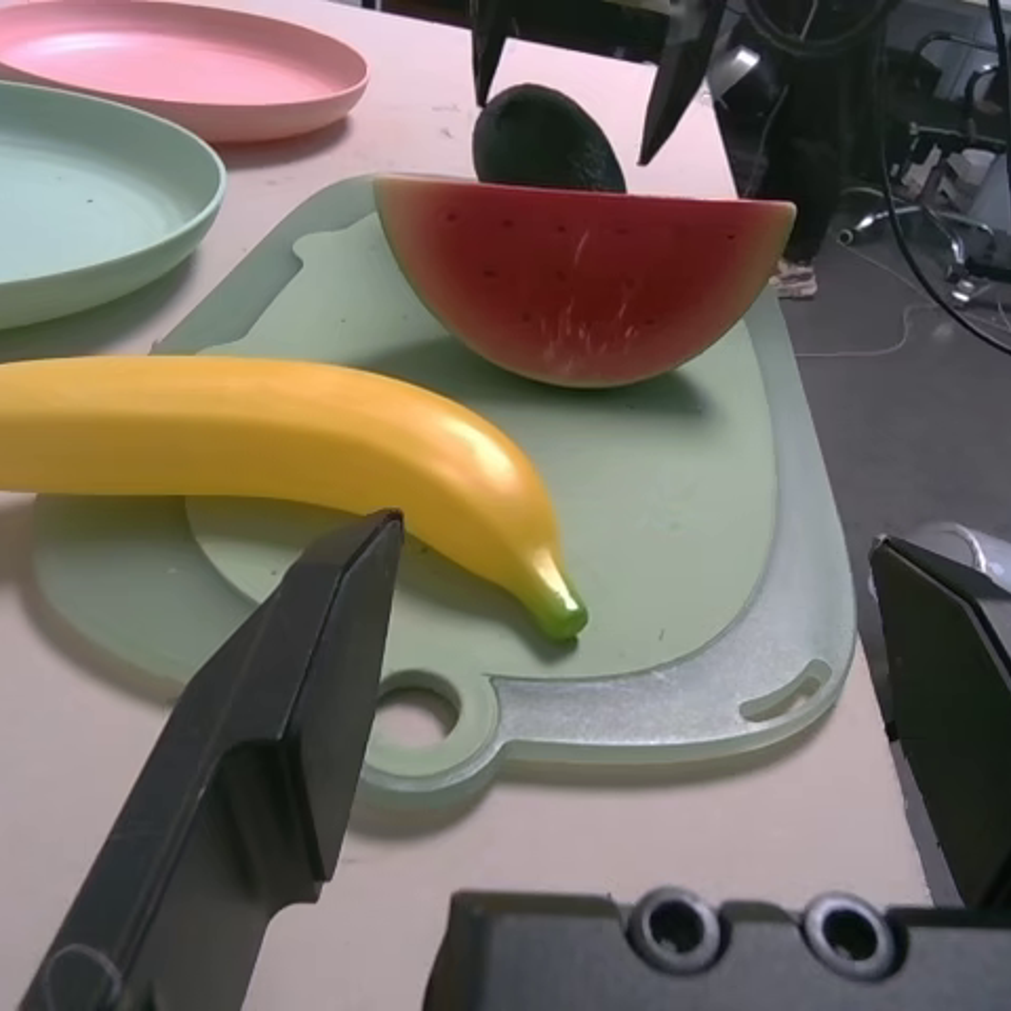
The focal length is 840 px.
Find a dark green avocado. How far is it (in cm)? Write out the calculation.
Location: (538, 137)
Edge pixels: (474, 131), (607, 141)
Span in the image = sqrt((607 - 474)^2 + (141 - 131)^2) = 133 px
Actual span: about 4.8 cm
Distance from the camera = focal length * actual span / span in the image = 840 * 4.8 / 133 = 30.3 cm
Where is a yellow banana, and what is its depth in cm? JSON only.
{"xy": [331, 437], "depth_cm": 18.6}
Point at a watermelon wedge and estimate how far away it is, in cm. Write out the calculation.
Location: (571, 285)
Edge pixels: (407, 276), (752, 299)
Span in the image = sqrt((752 - 407)^2 + (299 - 276)^2) = 346 px
Actual span: about 10.6 cm
Distance from the camera = focal length * actual span / span in the image = 840 * 10.6 / 346 = 25.7 cm
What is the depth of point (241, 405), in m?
0.184
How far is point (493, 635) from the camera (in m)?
0.183
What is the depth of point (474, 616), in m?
0.186
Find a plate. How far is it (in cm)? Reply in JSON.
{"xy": [47, 201], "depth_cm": 31.2}
